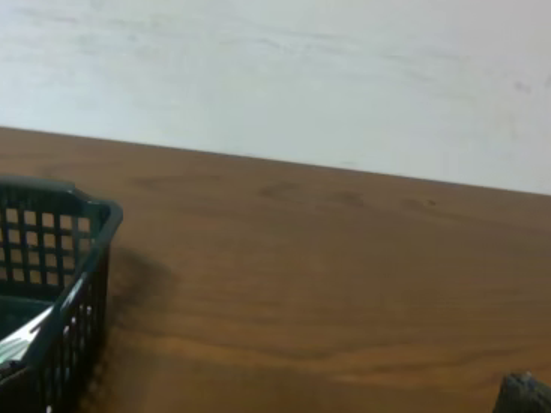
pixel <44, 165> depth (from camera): 53.5cm
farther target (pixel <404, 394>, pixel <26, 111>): pixel <26, 111>
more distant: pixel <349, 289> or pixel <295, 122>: pixel <295, 122>
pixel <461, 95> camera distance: 56.8cm
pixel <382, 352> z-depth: 34.7cm
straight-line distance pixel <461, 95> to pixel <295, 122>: 19.3cm
